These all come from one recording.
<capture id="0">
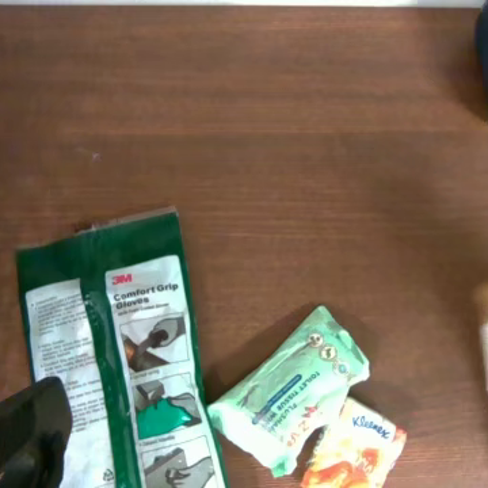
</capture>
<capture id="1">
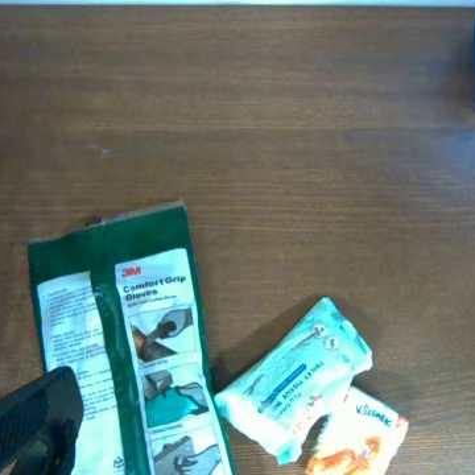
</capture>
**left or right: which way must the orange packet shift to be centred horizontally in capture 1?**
left

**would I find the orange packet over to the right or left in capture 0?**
right

